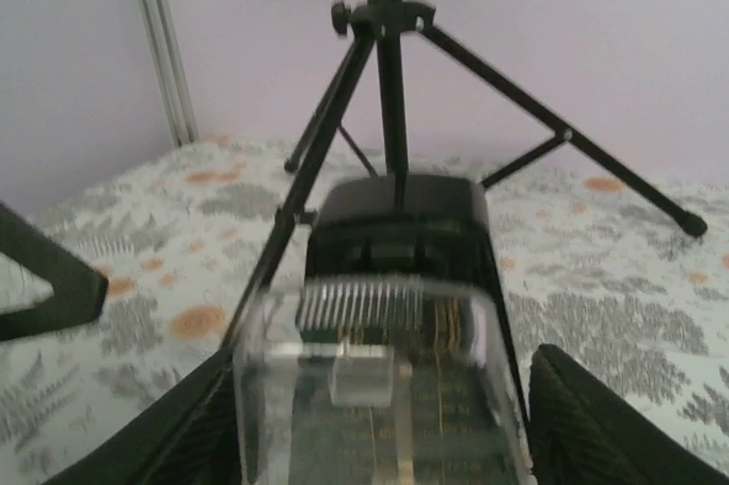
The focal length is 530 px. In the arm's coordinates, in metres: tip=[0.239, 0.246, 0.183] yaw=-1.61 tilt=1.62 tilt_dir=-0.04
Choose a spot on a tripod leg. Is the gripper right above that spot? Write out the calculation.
Tripod leg: at (690, 223)
Spot straight below the gripper: (393, 382)
Offset right in the picture ≈ 0.240 m
Offset up in the picture ≈ 0.344 m
Picture right, in the arm's axes = (cos(yaw), sin(yaw)) = (cos(-1.61), sin(-1.61)) = (-0.039, -0.999)
Picture up, in the arm's axes = (-sin(yaw), cos(yaw)) = (0.999, -0.039)
Move = offset right × picture right + offset up × picture up = 0.240 × (-0.039, -0.999) + 0.344 × (0.999, -0.039) = (0.334, -0.253) m
Goal = tip + move = (0.239, 0.246) + (0.334, -0.253) = (0.573, -0.007) m
Length of the move = √(0.334² + (-0.253)²) = 0.419 m
Lined up (within 0.02 m)? 0.419 ≥ 0.02, so no
